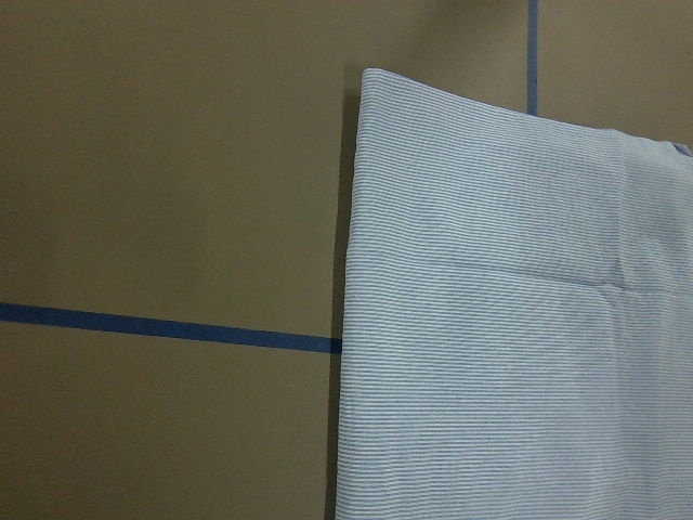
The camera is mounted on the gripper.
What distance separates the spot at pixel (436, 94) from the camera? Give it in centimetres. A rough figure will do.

Close to 39 centimetres.

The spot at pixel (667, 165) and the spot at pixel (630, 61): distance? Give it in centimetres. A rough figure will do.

Approximately 10 centimetres.

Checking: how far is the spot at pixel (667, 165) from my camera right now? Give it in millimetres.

Depth: 453 millimetres.

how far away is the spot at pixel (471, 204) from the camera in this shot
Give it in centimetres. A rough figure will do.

38 centimetres.

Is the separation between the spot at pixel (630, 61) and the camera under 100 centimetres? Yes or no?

Yes.

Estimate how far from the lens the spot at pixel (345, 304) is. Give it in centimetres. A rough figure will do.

33 centimetres, roughly.

